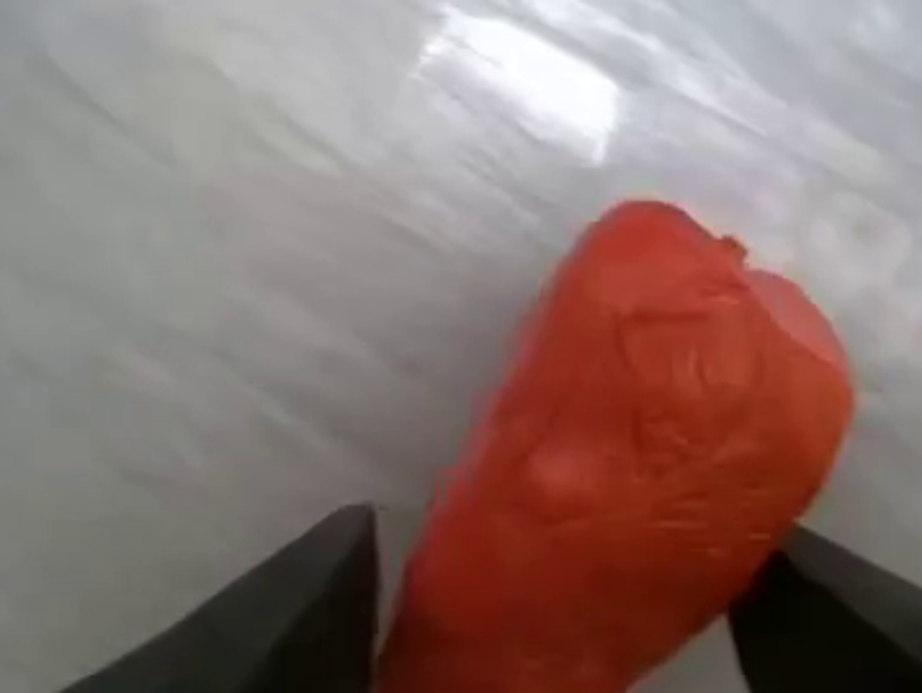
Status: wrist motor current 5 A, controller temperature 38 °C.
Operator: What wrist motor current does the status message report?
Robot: The reported wrist motor current is 5 A.
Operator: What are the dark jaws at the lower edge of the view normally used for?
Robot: They are normally used for grasping and holding items.
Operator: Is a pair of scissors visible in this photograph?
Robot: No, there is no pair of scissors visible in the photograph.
Operator: How far are the fingers' ends from the orange-red carrot at pixel (603,526)?
Robot: ~2.8 centimeters
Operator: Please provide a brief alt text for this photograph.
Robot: Wrinkled red object above a glossy grey surface
